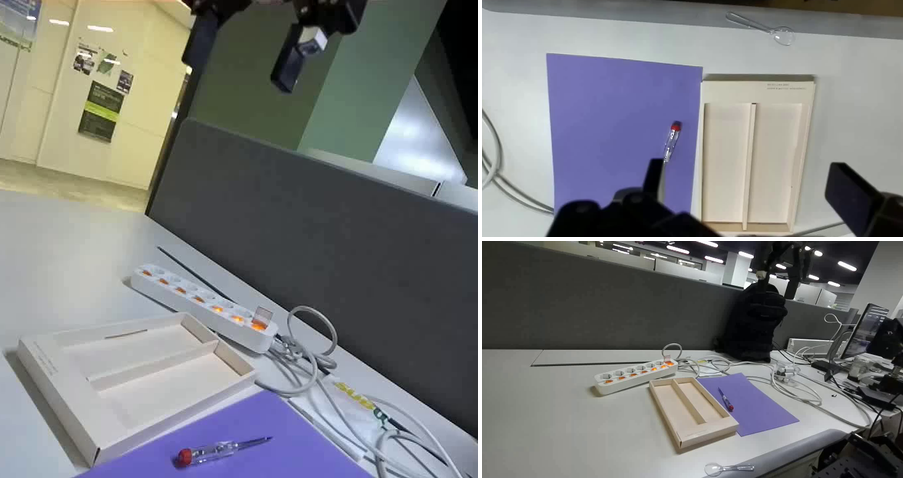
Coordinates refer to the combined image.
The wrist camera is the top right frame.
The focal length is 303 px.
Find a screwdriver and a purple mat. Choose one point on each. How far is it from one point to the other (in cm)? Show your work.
Screwdriver: pixel (672, 145), depth ≈ 54.1 cm
Purple mat: pixel (611, 110), depth ≈ 52.6 cm
Difference across the image ≈ 12.1 cm
Depth difference = 54.1 - 52.6 = 1.5 cm
Distance = √(difference across the image² + depth difference²) = √(12.1² + 1.5²) = 12.2 cm
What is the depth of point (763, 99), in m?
0.50
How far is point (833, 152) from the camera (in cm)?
55.4
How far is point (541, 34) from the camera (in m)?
0.49
